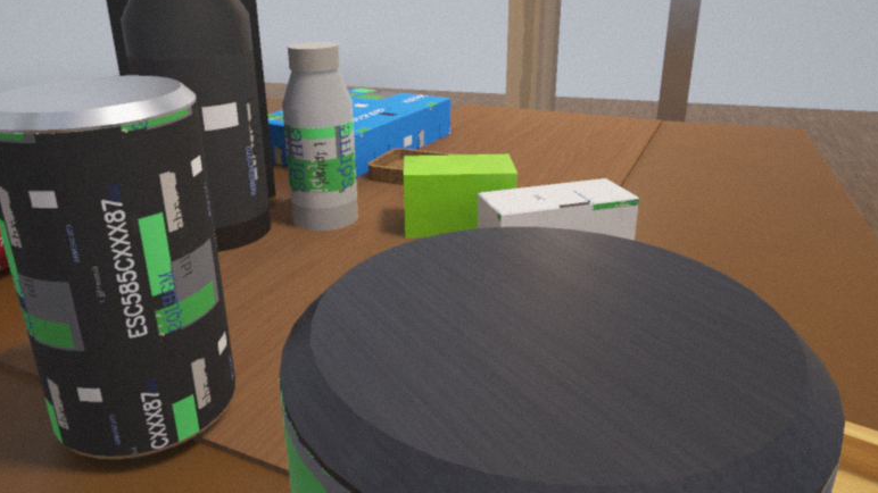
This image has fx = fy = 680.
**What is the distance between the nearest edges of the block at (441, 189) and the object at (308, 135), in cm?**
3.1

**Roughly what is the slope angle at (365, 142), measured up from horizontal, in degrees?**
90

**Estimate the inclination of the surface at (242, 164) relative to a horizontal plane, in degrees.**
90

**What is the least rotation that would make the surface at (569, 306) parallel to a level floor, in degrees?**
0

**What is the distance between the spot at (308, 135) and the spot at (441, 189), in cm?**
8.4

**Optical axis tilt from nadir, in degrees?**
66

